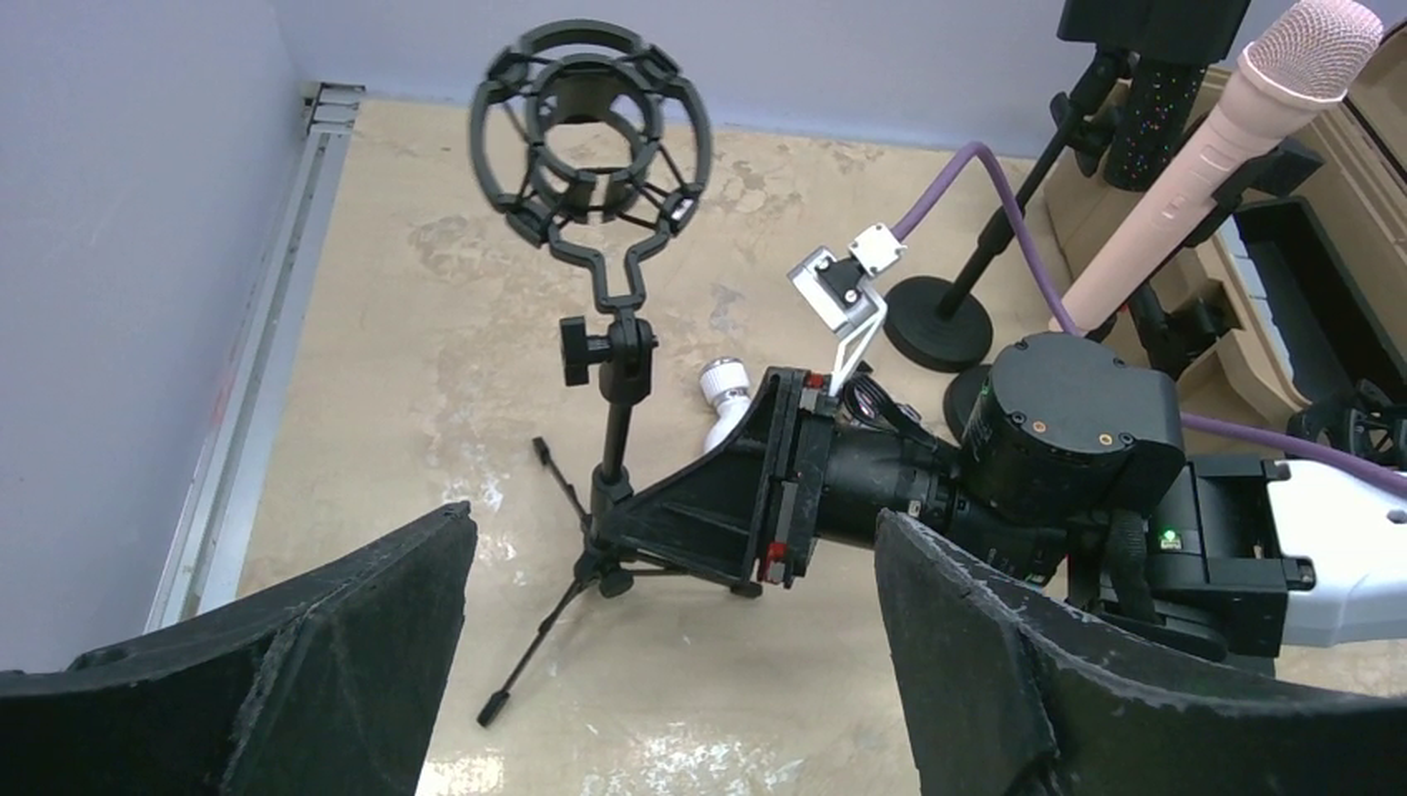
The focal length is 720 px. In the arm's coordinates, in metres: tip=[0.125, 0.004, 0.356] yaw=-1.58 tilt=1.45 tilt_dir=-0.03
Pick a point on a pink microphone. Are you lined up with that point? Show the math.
Pink microphone: pixel (1301, 65)
Going straight down, the gripper lands at: (608, 764)
Error right in the picture ≈ 0.284 m
Error up in the picture ≈ 0.249 m
Picture right, in the arm's axes = (cos(yaw), sin(yaw)) = (cos(-1.58), sin(-1.58)) = (-0.009, -1.000)
Picture up, in the arm's axes = (-sin(yaw), cos(yaw)) = (1.000, -0.009)
Move = error right × picture right + error up × picture up = 0.284 × (-0.009, -1.000) + 0.249 × (1.000, -0.009) = (0.246, -0.286) m
Goal = tip + move = (0.125, 0.004) + (0.246, -0.286) = (0.371, -0.282) m
Length of the move = √(0.246² + (-0.286)²) = 0.377 m
Lined up (within 0.02 m)? 0.377 ≥ 0.02, so no
